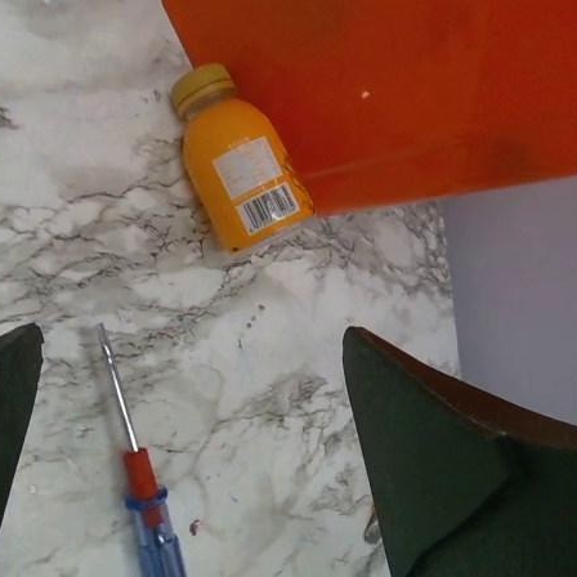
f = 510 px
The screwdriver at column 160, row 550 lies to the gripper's left.
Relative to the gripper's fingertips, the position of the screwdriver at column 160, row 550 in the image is lower.
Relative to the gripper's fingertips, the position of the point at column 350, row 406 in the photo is lower.
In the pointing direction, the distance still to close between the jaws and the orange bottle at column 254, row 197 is 0.146 metres.
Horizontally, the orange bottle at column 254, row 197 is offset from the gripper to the right.
